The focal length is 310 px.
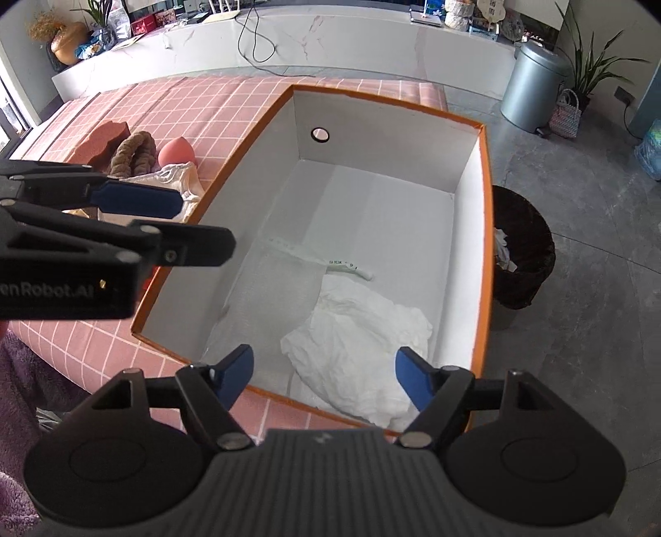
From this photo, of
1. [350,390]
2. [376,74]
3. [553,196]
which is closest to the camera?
[350,390]

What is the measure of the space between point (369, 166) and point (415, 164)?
5.8 cm

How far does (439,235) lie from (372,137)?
5.34 inches

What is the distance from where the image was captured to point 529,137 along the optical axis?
103.6cm

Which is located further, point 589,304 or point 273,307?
point 589,304

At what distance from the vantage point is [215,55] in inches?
49.72

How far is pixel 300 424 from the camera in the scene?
245 millimetres

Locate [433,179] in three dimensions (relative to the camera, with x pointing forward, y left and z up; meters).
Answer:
(0.350, -0.130, 0.120)

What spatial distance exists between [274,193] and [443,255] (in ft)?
0.665

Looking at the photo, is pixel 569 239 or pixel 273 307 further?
pixel 569 239

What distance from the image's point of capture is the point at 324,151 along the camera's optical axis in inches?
14.41

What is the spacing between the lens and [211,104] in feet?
1.587

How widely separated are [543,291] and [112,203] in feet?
3.153

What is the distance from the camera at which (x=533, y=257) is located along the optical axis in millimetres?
541

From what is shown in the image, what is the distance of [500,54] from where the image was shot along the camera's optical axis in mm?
941

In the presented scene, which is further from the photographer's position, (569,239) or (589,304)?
(569,239)

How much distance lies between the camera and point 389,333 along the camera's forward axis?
10.95 inches

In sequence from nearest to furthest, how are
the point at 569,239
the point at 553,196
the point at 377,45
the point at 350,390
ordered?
the point at 350,390 → the point at 569,239 → the point at 553,196 → the point at 377,45

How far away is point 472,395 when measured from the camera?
3.26 inches

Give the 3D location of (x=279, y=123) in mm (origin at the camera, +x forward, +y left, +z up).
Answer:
(298, 50, 164)

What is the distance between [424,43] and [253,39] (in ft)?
2.675

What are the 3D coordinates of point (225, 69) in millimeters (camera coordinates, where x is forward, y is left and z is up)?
(1335, 544, 1132)

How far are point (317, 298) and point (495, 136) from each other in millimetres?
1169
